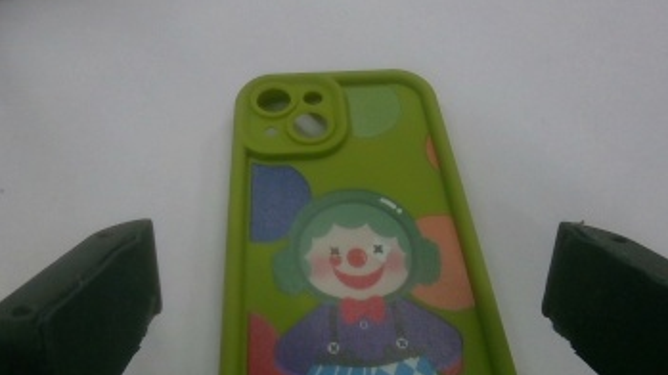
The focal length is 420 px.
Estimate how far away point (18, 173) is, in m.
0.15
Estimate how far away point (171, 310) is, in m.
0.13
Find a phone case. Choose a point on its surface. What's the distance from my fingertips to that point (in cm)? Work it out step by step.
Where the fingertips would meet: pixel (344, 230), depth ≈ 11.2 cm
Phone case: pixel (366, 351), depth ≈ 10.8 cm
Forward = object depth − fingertip depth = 10.8 − 11.2 = -0.4 cm
Right of the fingertips ≈ 0.6 cm
Down from the fingertips ≈ 3.1 cm
Total distance = √(forward² + right² + down²) = √((-0.4)² + 0.6² + 3.1²) = 3.2 cm
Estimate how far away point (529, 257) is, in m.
0.13
